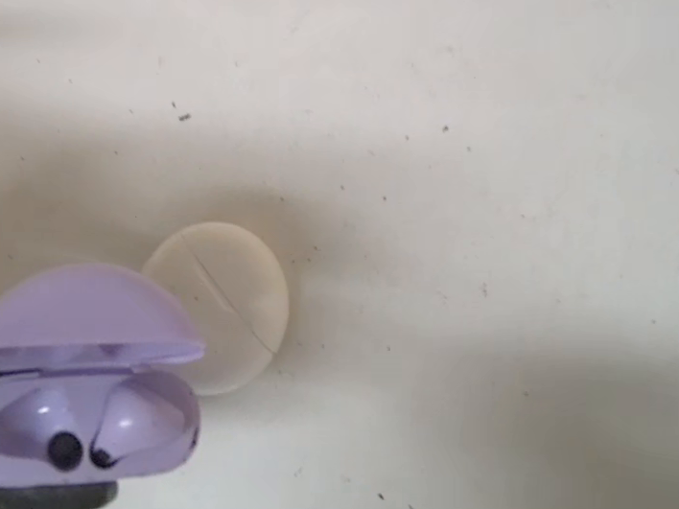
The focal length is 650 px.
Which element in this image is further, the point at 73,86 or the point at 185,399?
the point at 73,86

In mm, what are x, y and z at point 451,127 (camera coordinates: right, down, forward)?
(34, -38, 215)

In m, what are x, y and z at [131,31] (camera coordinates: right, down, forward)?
(-0.085, -0.085, 0.251)

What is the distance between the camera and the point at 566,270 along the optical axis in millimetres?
197

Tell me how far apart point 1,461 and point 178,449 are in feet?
0.128

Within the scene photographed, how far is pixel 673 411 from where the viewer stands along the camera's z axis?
7.17 inches

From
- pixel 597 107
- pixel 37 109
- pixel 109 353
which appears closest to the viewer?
pixel 109 353

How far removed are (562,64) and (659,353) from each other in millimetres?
86

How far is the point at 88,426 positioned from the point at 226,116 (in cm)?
12.5

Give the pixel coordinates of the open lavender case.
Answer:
[84,306]

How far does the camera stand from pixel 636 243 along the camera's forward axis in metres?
0.196

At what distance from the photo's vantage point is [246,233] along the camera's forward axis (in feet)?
0.704

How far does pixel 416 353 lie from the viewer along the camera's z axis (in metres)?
0.196

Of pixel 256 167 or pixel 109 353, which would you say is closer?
pixel 109 353

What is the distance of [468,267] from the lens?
20.1cm

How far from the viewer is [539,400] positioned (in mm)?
187

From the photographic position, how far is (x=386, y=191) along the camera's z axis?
0.696 ft

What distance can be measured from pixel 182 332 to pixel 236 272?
0.195 ft
